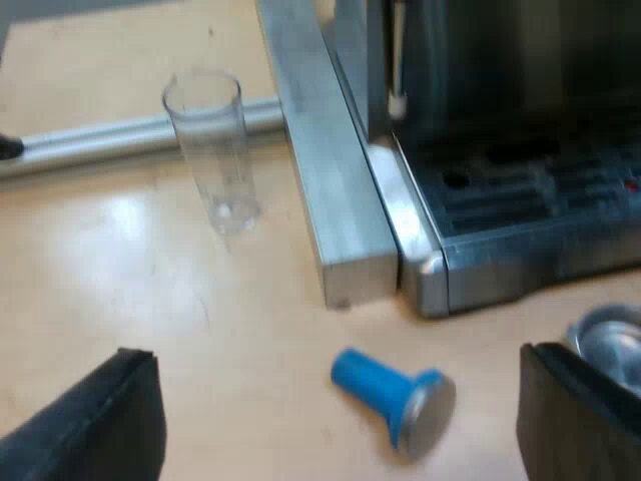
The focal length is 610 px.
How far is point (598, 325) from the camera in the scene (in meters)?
0.38

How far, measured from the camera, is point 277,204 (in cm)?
49.7

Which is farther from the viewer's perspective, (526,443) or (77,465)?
(526,443)

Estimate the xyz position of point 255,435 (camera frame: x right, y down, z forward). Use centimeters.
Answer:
(-4.4, 11.0, 37.3)

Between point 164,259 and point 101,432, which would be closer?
point 101,432

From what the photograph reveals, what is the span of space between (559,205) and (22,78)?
541 mm

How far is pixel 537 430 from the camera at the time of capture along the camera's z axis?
112 mm

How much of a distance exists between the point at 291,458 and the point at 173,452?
0.236 feet

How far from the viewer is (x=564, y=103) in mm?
469

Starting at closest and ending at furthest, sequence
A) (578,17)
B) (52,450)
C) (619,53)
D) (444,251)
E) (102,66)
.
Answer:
(52,450) → (444,251) → (578,17) → (619,53) → (102,66)

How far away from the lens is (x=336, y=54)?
1.765ft

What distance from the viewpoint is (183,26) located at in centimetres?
67.6

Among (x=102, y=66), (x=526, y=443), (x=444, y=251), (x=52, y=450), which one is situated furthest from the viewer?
(x=102, y=66)

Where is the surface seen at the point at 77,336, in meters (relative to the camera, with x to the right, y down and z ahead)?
(-0.175, 0.056, 0.427)

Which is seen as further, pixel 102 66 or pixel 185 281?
pixel 102 66

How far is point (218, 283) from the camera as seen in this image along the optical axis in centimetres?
44.9

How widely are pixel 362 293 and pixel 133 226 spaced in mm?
199

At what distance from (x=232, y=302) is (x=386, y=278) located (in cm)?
11.3

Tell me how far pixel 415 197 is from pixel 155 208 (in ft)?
0.72

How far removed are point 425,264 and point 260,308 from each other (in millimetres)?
124

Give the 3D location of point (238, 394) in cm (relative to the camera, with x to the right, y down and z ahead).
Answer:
(-5.8, 8.9, 39.1)

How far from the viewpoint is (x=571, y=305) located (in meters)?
0.42

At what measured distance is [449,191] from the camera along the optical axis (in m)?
0.42
